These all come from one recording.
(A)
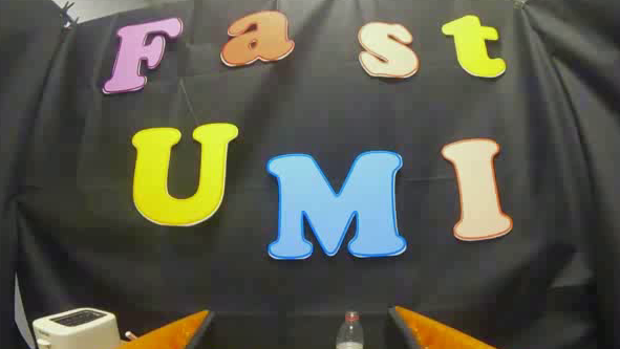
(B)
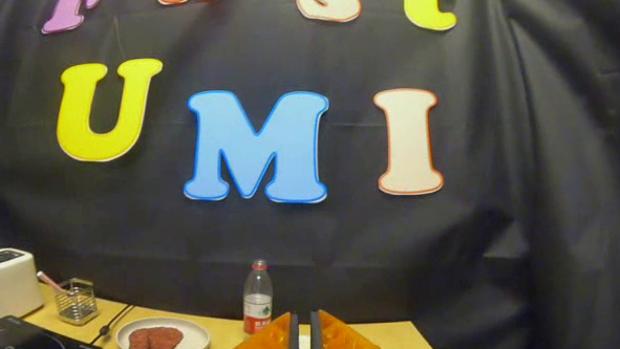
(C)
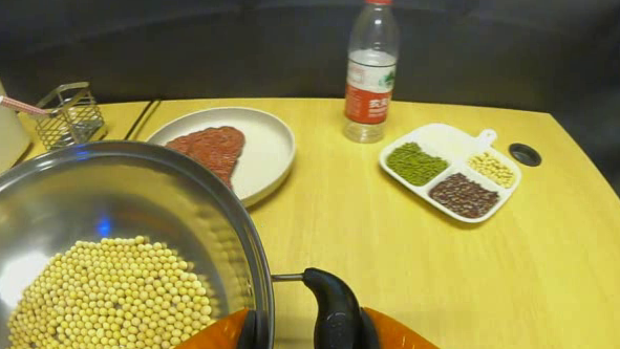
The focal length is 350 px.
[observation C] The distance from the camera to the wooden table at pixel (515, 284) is 10.3 inches.
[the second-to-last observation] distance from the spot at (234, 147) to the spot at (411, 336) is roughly 26.0 inches
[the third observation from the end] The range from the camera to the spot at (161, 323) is 30.6 inches.
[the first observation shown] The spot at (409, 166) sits 34.2 inches from the camera.
